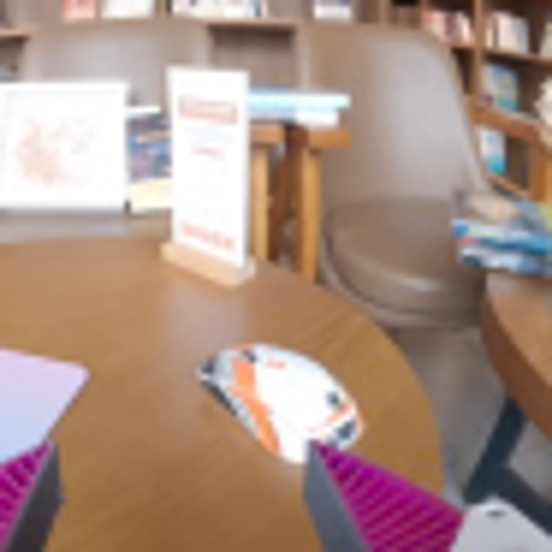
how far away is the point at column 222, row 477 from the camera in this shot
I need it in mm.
305 mm
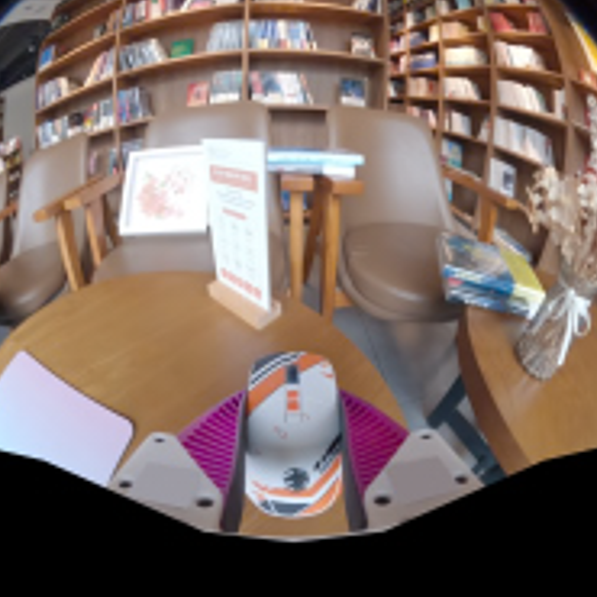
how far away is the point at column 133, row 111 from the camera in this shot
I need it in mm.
1261 mm
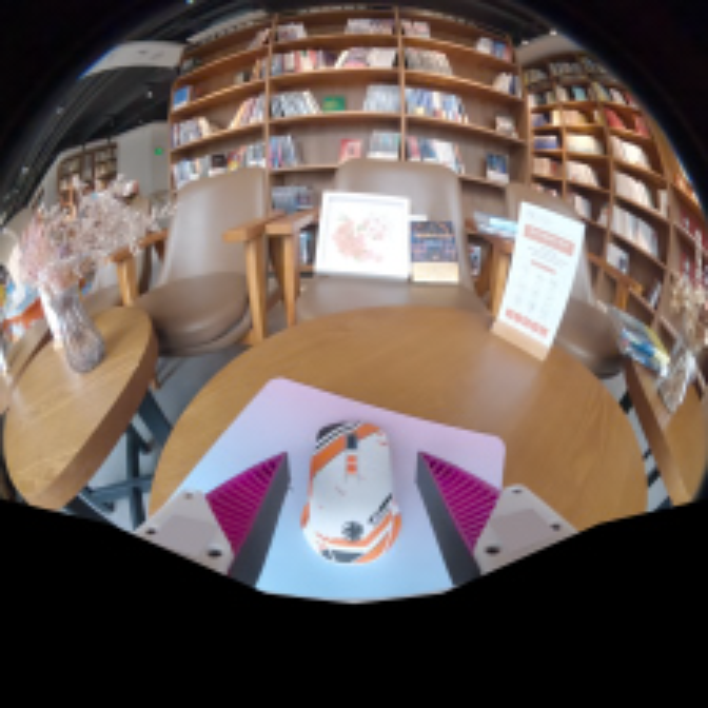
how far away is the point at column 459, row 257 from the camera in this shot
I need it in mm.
818 mm
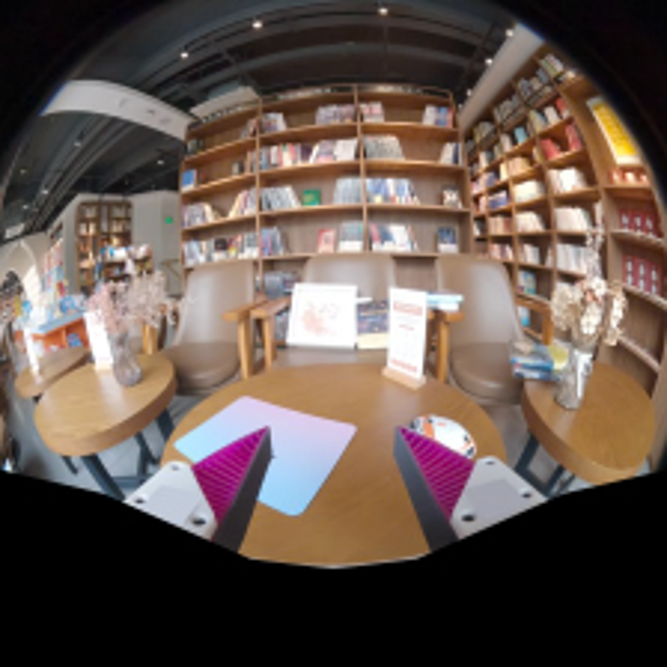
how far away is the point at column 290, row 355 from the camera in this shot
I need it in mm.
1020 mm
